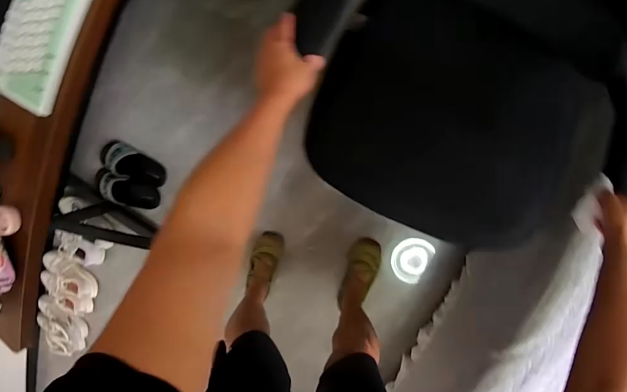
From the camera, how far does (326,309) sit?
134.5 centimetres

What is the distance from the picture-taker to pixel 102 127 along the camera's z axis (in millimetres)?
1199

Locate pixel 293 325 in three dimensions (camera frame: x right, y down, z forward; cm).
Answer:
(-6.6, 47.2, 136.0)

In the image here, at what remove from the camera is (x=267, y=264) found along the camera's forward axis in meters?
1.15

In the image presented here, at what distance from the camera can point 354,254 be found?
1.13 meters

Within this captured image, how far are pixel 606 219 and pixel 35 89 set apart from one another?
0.80 meters

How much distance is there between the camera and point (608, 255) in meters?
0.41

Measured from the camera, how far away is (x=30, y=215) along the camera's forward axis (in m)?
0.48

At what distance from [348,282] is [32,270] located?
33.27 inches

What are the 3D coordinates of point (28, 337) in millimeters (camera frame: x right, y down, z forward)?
(-521, 286, 551)

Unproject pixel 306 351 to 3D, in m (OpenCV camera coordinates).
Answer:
(-0.018, 0.580, 1.373)

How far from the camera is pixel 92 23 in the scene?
420 mm

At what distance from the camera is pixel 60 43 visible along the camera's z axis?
15.89 inches

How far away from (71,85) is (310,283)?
1070 mm

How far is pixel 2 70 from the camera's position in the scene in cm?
40.1
